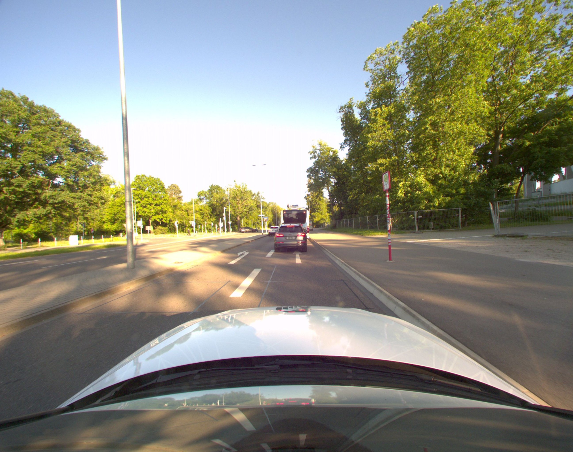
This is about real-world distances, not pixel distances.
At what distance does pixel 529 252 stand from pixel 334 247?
7618mm

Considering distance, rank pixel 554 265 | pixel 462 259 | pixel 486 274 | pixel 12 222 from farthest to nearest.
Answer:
pixel 12 222
pixel 462 259
pixel 554 265
pixel 486 274

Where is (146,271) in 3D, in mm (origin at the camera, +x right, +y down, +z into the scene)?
(-4570, 1468, 6821)

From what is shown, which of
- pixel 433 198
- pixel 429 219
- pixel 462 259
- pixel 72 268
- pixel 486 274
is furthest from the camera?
pixel 429 219

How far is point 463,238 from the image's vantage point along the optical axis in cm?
1255

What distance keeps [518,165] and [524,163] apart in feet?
3.06

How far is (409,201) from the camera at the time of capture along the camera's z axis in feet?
74.6

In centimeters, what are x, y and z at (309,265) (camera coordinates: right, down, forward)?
(70, 152, 805)

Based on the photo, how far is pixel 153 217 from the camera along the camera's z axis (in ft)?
238

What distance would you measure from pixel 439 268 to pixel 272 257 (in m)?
6.58

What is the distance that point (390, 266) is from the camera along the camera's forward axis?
641 centimetres

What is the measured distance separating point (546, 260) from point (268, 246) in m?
13.0

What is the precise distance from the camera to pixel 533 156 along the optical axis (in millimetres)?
22754

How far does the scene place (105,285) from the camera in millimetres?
5236

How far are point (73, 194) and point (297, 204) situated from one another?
34.3m

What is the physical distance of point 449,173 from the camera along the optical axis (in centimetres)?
2199

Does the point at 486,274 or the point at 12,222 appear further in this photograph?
the point at 12,222

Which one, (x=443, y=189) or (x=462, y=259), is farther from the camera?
(x=443, y=189)

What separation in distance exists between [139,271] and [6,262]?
11294mm

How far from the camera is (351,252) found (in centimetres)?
985

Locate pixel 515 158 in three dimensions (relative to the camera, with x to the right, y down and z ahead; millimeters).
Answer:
(26014, -7576, 24816)

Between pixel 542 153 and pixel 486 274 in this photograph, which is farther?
pixel 542 153

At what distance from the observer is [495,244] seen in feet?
30.7
